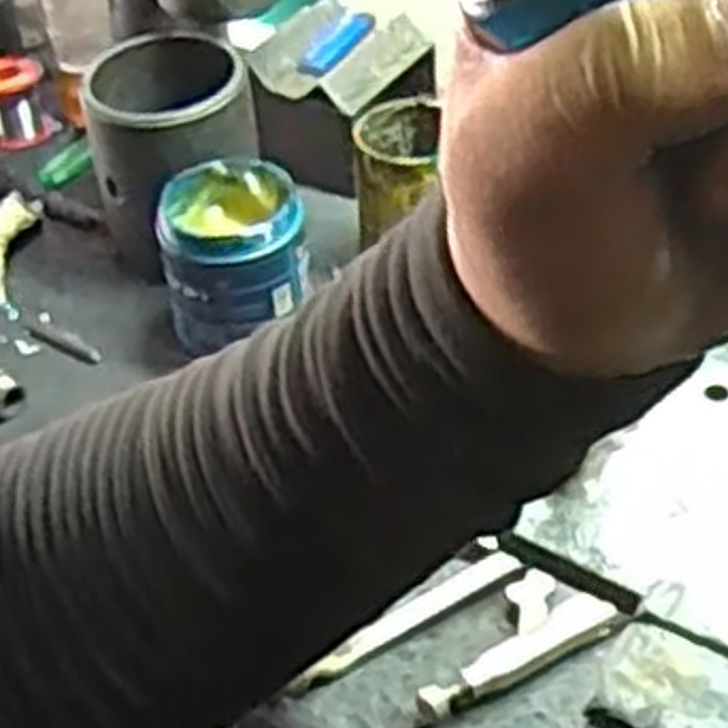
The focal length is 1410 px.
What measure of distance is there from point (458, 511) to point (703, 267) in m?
0.096

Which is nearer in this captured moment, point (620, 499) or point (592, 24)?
point (592, 24)

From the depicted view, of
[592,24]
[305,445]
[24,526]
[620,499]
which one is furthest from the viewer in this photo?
[620,499]

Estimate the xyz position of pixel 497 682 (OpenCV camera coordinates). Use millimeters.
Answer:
(65, 156, 684)

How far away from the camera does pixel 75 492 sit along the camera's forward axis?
335 millimetres

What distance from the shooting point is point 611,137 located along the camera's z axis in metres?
0.199

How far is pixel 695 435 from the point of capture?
0.464 m

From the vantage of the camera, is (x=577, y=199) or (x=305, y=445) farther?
(x=305, y=445)

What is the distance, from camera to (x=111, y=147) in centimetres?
94.7

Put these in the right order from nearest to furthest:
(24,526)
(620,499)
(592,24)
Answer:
1. (592,24)
2. (24,526)
3. (620,499)

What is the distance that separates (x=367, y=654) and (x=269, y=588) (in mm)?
424

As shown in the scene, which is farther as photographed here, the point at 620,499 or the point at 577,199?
the point at 620,499

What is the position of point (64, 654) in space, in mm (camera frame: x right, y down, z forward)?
(-70, 68, 326)

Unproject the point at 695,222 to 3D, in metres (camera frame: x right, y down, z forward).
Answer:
(0.052, -0.022, 0.222)

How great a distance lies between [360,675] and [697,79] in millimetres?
561

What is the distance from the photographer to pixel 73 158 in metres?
1.110

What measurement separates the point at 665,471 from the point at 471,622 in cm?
31.3

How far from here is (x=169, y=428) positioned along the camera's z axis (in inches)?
12.77

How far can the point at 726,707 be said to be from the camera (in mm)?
373

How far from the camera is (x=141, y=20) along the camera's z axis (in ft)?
3.381

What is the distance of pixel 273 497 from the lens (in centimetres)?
30.0

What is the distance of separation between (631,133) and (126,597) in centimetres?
17.5

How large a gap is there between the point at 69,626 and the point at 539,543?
166 mm
